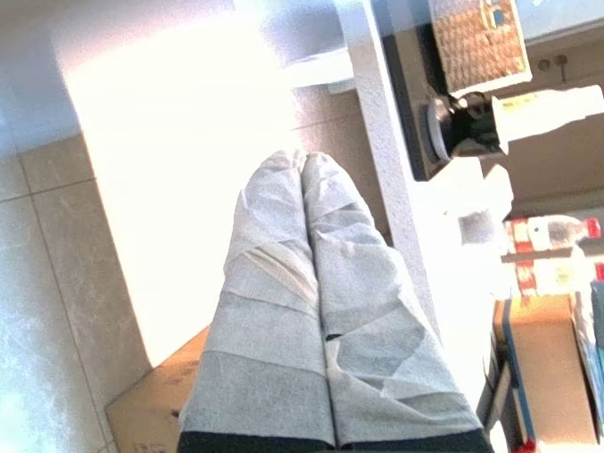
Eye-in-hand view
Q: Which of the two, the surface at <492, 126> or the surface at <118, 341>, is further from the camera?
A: surface at <118, 341>
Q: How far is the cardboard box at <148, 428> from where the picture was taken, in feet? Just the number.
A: 4.3
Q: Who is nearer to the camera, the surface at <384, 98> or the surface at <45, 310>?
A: surface at <384, 98>
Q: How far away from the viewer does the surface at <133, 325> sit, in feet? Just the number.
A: 4.6
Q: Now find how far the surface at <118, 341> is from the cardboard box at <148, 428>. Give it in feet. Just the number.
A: 0.7
